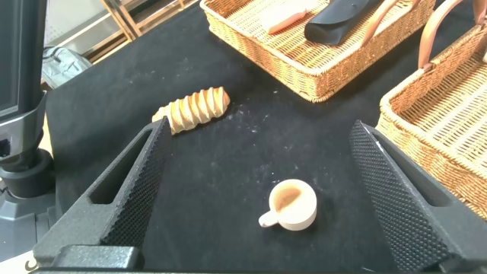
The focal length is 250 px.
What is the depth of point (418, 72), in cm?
31.6
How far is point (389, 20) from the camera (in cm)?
38.9
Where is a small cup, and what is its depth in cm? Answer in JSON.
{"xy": [293, 195], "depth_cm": 32.4}
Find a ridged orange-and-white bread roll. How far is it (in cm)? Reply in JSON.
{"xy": [192, 110], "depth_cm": 43.9}
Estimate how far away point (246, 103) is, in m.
0.459
